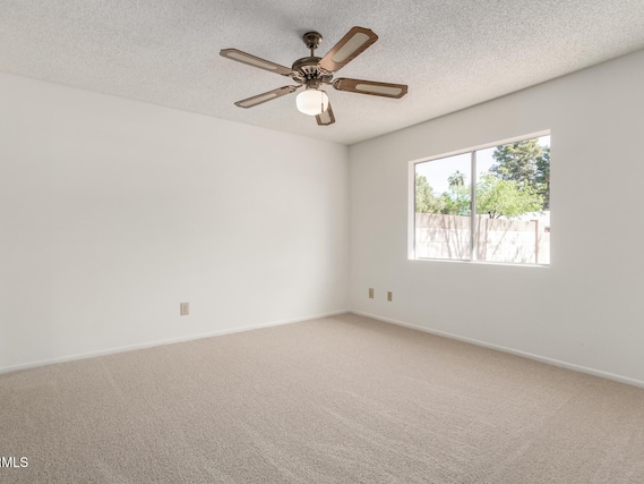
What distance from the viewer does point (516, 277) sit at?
323 cm

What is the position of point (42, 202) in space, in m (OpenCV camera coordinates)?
(-2.32, -0.33, 2.81)

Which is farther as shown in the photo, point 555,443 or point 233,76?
point 233,76

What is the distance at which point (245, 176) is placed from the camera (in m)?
4.00

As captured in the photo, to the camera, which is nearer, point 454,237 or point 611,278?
point 611,278

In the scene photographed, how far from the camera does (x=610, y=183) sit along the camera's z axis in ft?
8.79

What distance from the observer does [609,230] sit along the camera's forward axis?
106 inches

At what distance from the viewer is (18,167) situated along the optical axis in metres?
2.72

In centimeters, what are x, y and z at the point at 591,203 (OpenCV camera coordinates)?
(207, -30, 277)

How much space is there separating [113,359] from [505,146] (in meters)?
4.07

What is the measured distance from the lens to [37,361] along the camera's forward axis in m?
2.79

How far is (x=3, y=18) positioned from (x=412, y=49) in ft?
8.43

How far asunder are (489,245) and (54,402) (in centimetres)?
378

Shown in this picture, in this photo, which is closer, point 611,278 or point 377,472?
point 377,472

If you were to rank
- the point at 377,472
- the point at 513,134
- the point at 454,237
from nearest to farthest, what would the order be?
the point at 377,472 < the point at 513,134 < the point at 454,237

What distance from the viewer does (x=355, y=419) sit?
6.71 ft

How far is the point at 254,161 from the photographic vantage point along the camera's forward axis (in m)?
4.08

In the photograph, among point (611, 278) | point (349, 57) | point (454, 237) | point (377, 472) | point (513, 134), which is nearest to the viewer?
point (377, 472)

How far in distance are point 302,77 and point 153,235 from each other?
2.14 meters

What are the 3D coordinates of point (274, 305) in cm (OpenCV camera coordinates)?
(-59, 78, 425)

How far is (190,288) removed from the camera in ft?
11.8

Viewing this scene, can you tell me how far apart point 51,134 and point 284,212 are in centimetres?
241

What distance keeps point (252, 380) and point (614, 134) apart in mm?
3244
